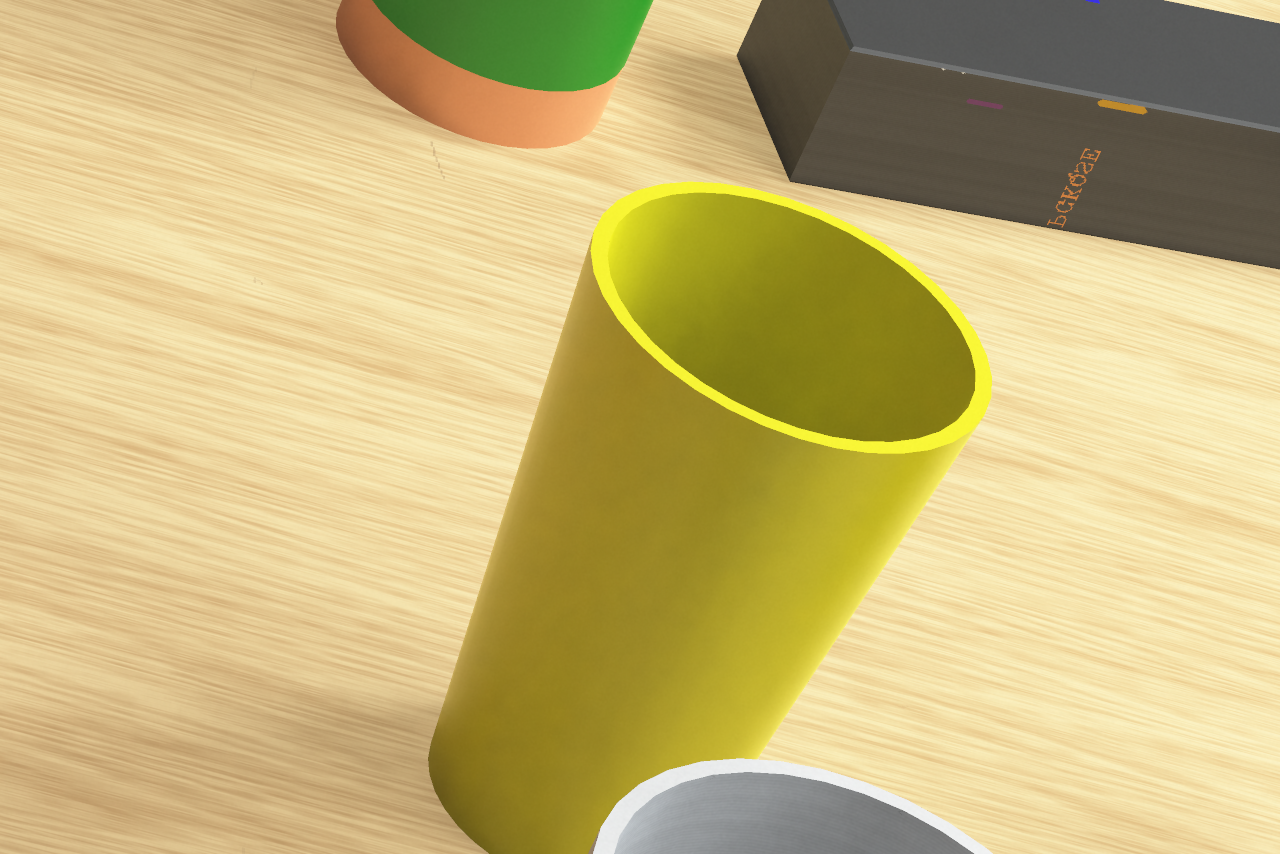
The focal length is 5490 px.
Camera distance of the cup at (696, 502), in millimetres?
899
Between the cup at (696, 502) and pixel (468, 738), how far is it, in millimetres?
77
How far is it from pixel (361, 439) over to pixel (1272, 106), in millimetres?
263
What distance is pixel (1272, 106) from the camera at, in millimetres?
1206
